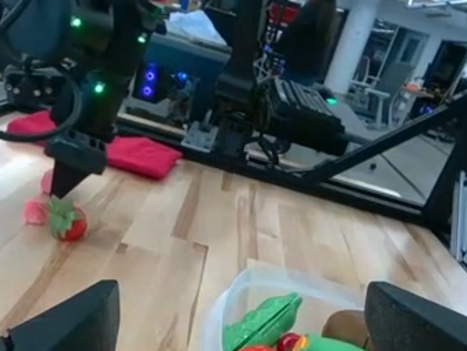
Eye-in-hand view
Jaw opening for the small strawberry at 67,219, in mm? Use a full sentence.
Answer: The small strawberry at 67,219 is approximately 36 millimeters in width.
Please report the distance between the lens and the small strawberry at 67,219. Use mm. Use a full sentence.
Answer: From the viewpoint of this photo, the small strawberry at 67,219 is 448 millimeters away.
